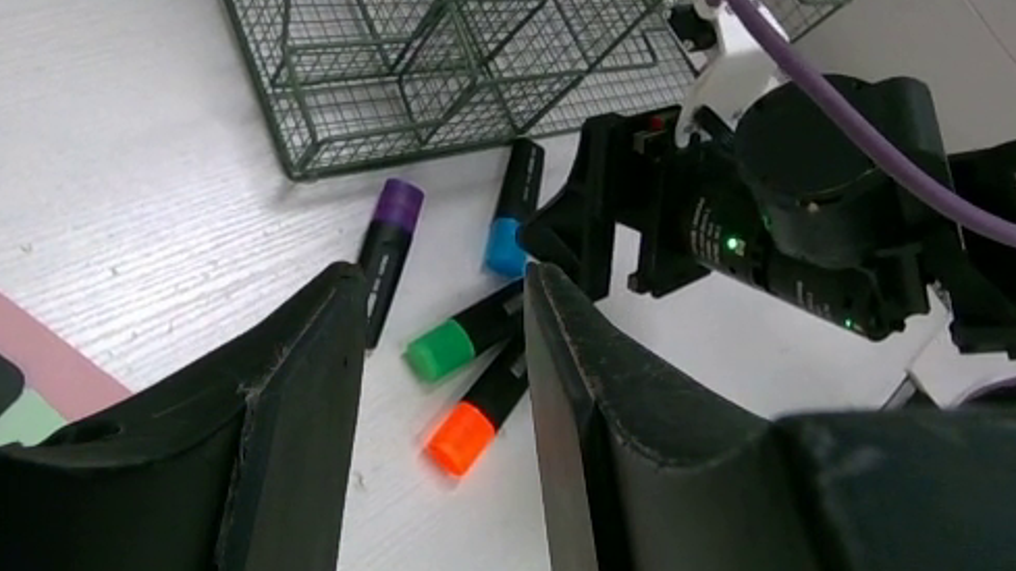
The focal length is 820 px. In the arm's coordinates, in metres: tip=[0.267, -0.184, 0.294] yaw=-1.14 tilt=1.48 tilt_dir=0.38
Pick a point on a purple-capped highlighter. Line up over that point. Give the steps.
Purple-capped highlighter: at (389, 237)
Spot straight below the gripper: (180, 535)
Error right in the image ≈ 0.084 m
Error up in the image ≈ 0.164 m
Image right, in the arm's axes = (cos(yaw), sin(yaw)) = (cos(-1.14), sin(-1.14)) = (0.418, -0.909)
Image up, in the arm's axes = (-sin(yaw), cos(yaw)) = (0.909, 0.418)
Move = error right × image right + error up × image up = 0.084 × (0.418, -0.909) + 0.164 × (0.909, 0.418) = (0.184, -0.008) m
Target = tip + move = (0.267, -0.184) + (0.184, -0.008) = (0.451, -0.192) m
Length of the move = √(0.184² + (-0.008)²) = 0.184 m
Lined up before the move (within 0.02 m)? 0.184 ≥ 0.02, so no
